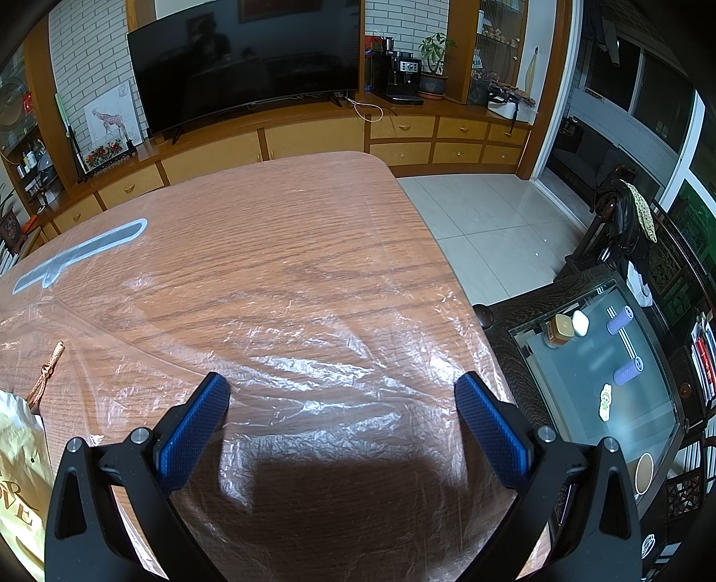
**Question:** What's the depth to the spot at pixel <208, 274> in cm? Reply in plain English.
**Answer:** Close to 14.7 cm.

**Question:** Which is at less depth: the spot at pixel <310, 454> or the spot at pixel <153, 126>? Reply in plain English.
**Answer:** Closer: the spot at pixel <310, 454>

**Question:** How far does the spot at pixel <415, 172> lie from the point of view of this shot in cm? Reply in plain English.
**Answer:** I'd estimate 161.5 cm.

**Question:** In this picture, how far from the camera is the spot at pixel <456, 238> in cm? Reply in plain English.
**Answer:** The depth is 129.0 cm.

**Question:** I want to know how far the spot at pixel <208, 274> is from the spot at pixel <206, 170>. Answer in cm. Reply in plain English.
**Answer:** I get 141.6 cm.

